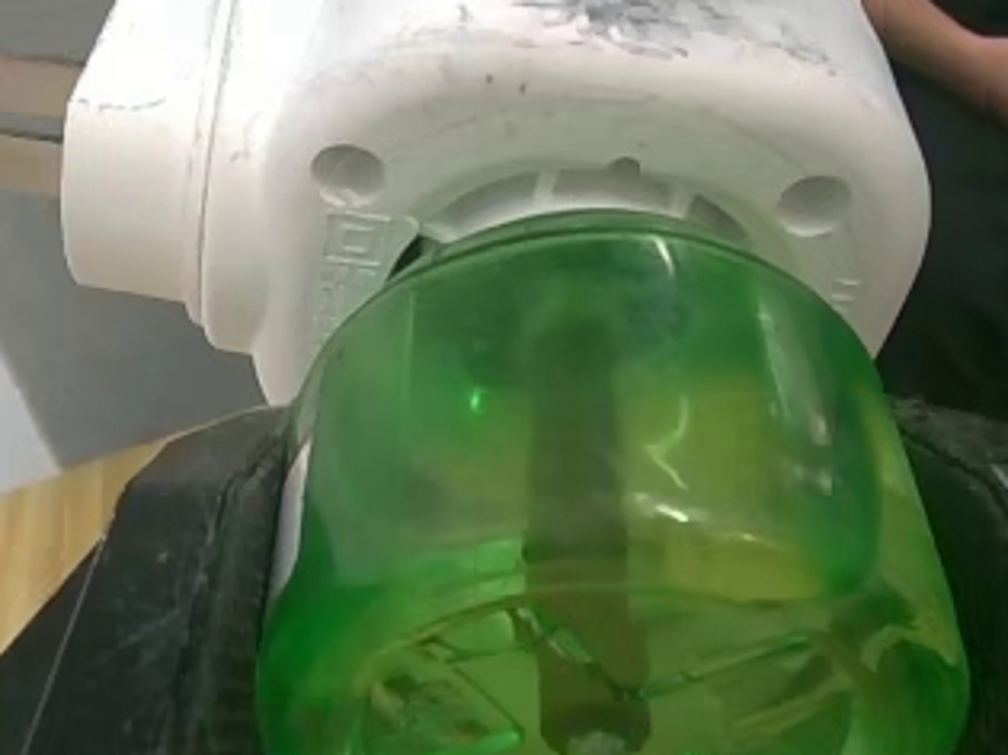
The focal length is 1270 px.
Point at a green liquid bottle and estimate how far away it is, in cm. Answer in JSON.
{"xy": [612, 631], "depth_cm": 7.0}
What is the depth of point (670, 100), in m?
0.09
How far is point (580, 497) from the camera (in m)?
0.07
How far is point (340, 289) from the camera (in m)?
0.10
